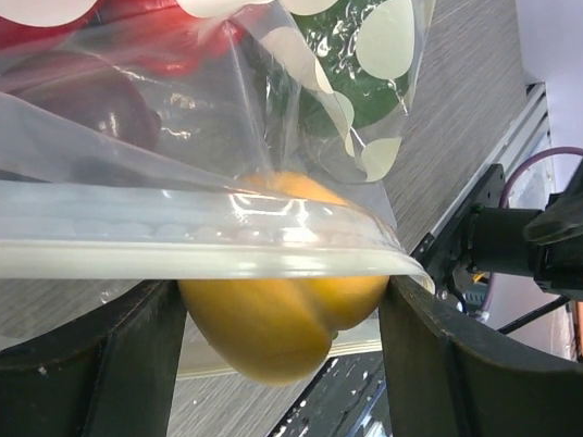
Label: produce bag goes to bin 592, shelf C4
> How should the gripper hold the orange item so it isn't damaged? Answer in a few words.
Gently, without squeezing hard
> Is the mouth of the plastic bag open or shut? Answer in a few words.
It is open
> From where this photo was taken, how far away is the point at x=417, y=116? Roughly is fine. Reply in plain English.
The camera sees the point at x=417, y=116 at a depth of 352 millimetres.
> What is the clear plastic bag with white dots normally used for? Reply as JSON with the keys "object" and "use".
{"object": "clear plastic bag", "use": "holding and storing items"}
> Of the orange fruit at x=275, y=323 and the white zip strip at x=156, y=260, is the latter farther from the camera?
no
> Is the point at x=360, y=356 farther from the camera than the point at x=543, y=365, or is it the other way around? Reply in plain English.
Ranking the point at x=360, y=356 and the point at x=543, y=365 by depth, the farther comes out as the point at x=360, y=356.
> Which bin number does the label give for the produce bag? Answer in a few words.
Bin 592
